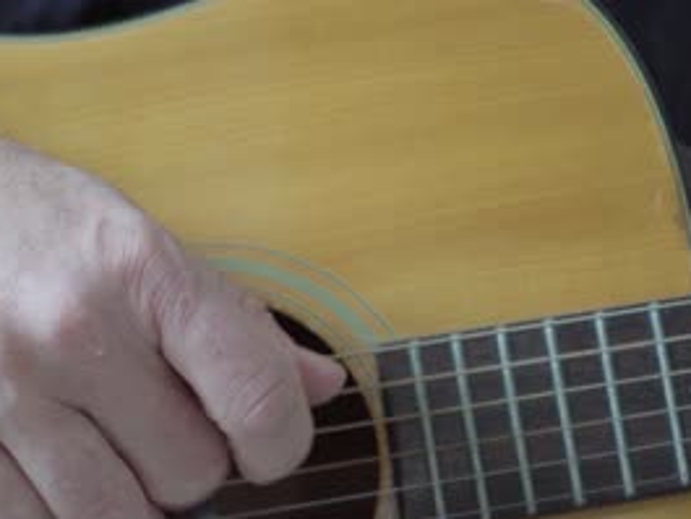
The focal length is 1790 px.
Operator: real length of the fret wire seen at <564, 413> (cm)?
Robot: 5.3 centimetres
